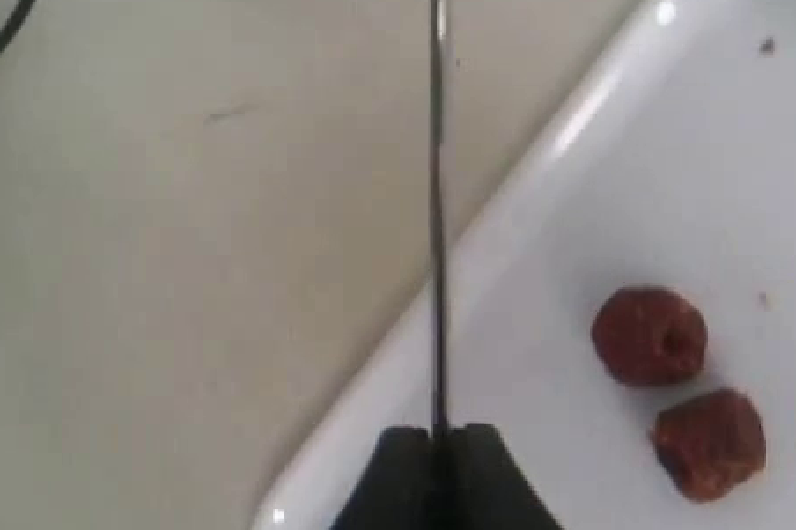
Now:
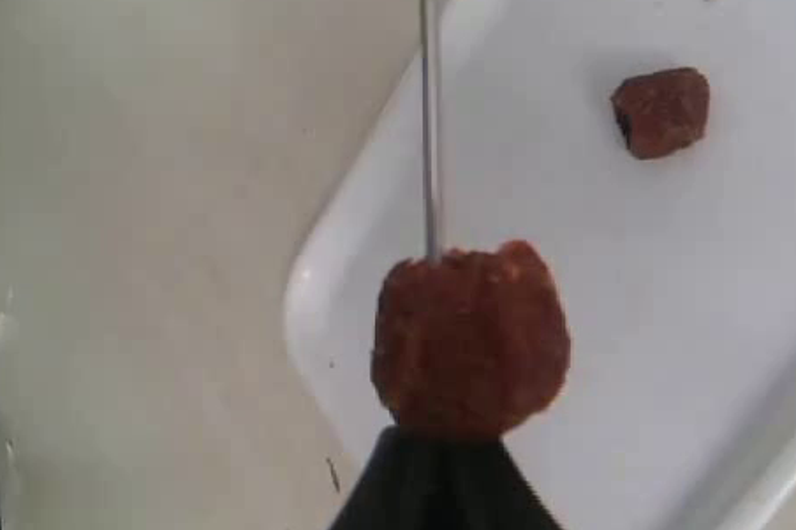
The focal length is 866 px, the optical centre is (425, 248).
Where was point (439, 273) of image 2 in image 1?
moved
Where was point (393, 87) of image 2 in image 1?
[395, 311]
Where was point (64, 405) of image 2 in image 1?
out of view
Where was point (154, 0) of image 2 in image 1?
[140, 149]
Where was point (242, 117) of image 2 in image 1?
[221, 301]
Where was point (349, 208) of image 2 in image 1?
[334, 446]
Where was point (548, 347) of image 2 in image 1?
moved
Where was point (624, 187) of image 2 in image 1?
[660, 507]
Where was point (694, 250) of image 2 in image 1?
out of view
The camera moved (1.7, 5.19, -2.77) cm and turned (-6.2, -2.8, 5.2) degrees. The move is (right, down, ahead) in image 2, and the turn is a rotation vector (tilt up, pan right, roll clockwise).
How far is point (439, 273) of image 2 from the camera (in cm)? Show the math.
Same point in image 1: it moved, so can't triangulate
Estimated depth ≈ 11.0 cm
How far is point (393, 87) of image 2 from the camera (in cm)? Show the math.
Same point in image 1: (395, 311)
Lens distortion: small
Without the rotation = (395, 311) rotated by (6.2, 2.8, -5.2) degrees = (439, 218)
Disparity in y = 218 − 87 = 131 px
Pixels from centre = 218 − 248 = -30 px
Depth = (focal length × move down − pixels from centre × move ahead) / disparity = (866 × 5.19 − (-30) × (-2.77)) / 131 = (4494.54 − 83.1) / 131 = 4411.44 / 131 = 33.7 cm
